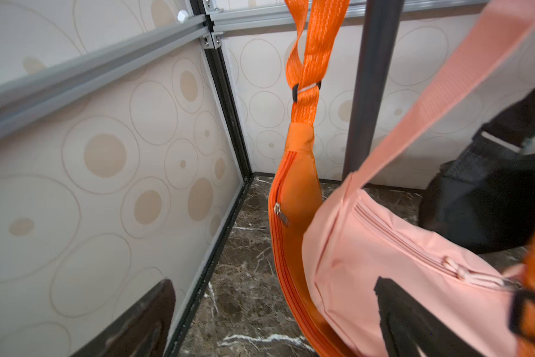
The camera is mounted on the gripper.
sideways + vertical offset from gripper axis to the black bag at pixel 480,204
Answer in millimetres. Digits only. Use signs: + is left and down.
[-223, 36]
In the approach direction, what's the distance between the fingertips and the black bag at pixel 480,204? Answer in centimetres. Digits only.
11.9
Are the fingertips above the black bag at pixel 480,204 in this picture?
no
